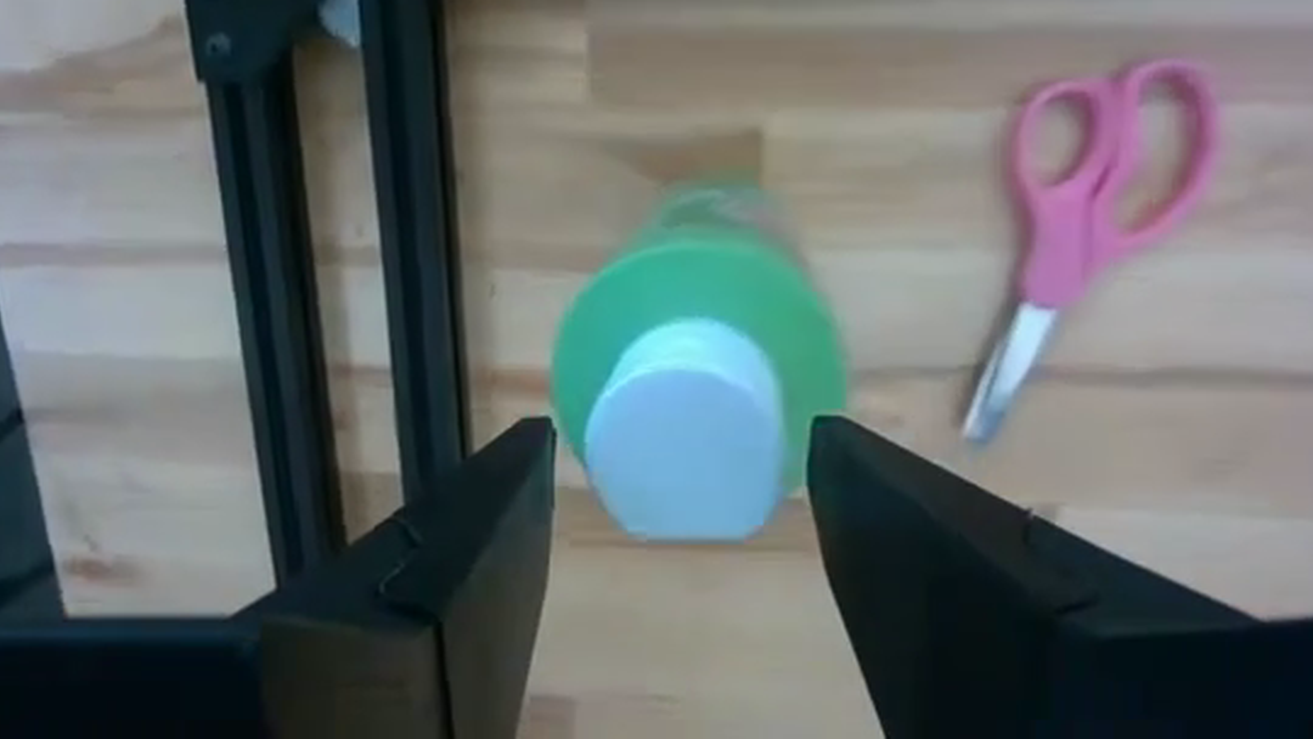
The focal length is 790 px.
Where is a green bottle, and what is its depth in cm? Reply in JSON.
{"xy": [696, 348], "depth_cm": 11.1}
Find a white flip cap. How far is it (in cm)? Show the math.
Pixel: (686, 424)
Edge pixels: (684, 322), (684, 538)
Apparent span = 538 - 322 = 216 px
Real span ~ 3.1 cm
Depth = focal length * real span / apparent span = 790 * 3.1 / 216 = 11.3 cm
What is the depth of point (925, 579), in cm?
7.5
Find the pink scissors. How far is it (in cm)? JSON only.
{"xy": [1080, 241], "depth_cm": 23.9}
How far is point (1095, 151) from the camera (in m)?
0.232
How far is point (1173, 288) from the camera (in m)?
0.241
